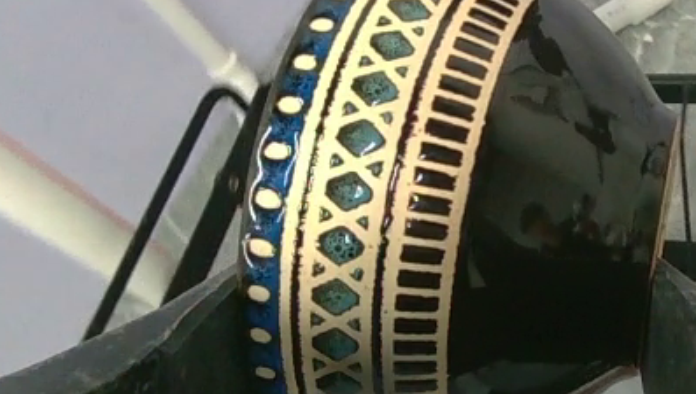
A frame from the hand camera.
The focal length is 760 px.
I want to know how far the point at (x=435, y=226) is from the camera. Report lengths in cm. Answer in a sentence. The depth is 11.0 cm.
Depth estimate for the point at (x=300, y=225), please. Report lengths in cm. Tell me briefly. Maybe 11.4 cm.
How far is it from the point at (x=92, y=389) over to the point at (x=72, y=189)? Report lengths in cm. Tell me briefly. ~26.5 cm
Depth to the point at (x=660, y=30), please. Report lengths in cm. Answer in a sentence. The camera is 59.0 cm from the point at (x=660, y=30).
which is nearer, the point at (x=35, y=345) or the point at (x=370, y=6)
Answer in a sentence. It looks like the point at (x=370, y=6) is nearer.
